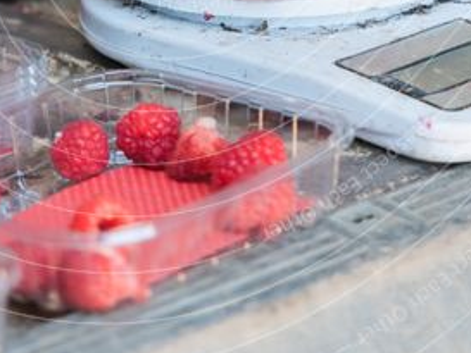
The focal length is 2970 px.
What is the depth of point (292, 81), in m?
0.900
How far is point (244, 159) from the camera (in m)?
0.839
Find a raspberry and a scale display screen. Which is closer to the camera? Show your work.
Raspberry: at (99, 279), depth ≈ 80.1 cm
Scale display screen: at (454, 66), depth ≈ 90.7 cm
Comparison: 80.1 < 90.7
Answer: raspberry
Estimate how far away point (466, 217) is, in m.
0.855
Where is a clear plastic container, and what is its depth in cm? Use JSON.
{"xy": [119, 191], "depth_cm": 85.0}
